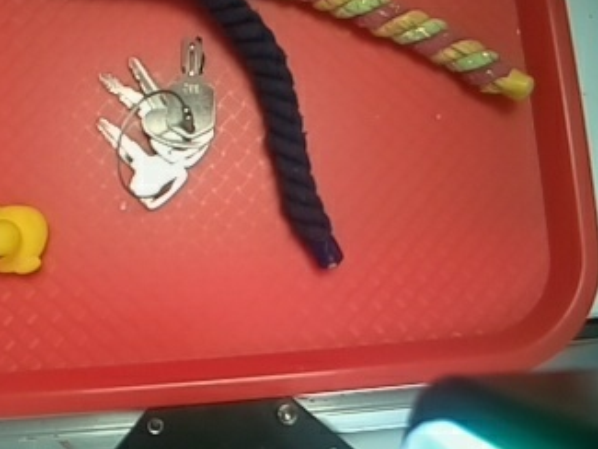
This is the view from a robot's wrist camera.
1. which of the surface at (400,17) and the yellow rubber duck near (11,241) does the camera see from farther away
surface at (400,17)
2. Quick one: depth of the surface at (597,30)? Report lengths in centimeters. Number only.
34.3
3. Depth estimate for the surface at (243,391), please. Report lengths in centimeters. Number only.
26.6
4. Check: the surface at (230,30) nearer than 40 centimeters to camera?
Yes
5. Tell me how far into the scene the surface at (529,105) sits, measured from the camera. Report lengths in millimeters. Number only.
321
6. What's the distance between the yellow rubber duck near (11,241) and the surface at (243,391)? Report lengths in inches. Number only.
4.8
